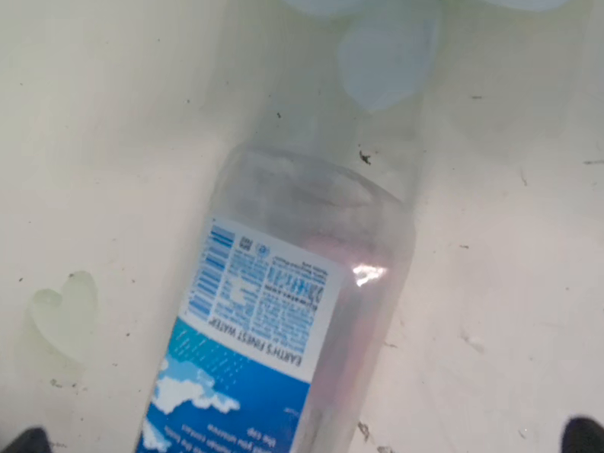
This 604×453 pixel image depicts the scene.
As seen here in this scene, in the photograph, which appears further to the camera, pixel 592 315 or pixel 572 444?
pixel 592 315

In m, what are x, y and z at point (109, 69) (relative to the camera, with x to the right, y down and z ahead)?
(-0.082, -0.063, 0.212)

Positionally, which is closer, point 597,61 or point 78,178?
point 597,61

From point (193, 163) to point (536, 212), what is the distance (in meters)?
0.123

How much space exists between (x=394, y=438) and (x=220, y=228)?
91 millimetres

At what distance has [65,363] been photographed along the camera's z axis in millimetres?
219

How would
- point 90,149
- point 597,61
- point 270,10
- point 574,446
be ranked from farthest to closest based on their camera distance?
point 90,149, point 270,10, point 597,61, point 574,446

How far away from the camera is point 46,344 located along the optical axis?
22.2 cm

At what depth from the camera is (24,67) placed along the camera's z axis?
0.741ft

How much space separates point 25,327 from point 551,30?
23.1 cm

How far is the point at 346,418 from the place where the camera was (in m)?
0.183

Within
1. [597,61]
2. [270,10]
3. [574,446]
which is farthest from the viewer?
[270,10]

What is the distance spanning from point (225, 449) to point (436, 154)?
105mm

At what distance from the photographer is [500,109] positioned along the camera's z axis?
0.167 m

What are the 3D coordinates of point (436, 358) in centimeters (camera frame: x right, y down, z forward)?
(4.4, 3.9, 17.5)

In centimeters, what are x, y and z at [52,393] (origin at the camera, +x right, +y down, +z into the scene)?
(-10.2, 6.2, 22.0)

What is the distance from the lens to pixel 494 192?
168 millimetres

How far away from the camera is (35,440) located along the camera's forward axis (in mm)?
91

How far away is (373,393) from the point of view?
0.593 feet

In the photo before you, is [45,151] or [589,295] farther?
[45,151]

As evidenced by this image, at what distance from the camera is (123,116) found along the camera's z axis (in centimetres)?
21.0

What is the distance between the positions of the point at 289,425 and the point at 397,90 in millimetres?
106

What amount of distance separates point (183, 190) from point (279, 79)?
0.055 metres
